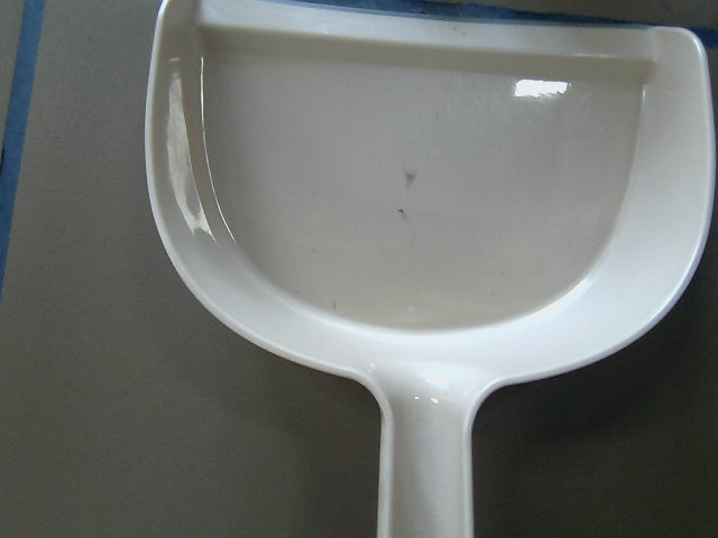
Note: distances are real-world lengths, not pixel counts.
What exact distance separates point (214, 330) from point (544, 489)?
0.544 feet

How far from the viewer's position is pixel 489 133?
0.247 meters

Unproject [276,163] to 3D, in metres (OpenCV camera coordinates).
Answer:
(-0.039, -0.051, 0.244)

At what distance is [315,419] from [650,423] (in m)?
0.153

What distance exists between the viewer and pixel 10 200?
0.242 m

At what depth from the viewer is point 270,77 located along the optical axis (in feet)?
0.807

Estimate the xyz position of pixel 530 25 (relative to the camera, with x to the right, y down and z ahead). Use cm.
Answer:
(8.3, -12.0, 25.2)

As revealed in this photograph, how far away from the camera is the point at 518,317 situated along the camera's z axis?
0.240 meters

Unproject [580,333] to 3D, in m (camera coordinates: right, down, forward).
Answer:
(0.097, 0.027, 0.228)

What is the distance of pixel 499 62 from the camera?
248 mm

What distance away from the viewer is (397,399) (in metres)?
0.189

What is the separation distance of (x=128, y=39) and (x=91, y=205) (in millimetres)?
82

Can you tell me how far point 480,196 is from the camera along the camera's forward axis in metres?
0.245

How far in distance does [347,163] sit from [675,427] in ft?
0.639

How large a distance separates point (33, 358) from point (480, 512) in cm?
21.4

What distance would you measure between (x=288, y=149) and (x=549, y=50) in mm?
133

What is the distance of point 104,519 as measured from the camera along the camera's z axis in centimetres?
23.1

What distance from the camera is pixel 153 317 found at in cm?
23.9
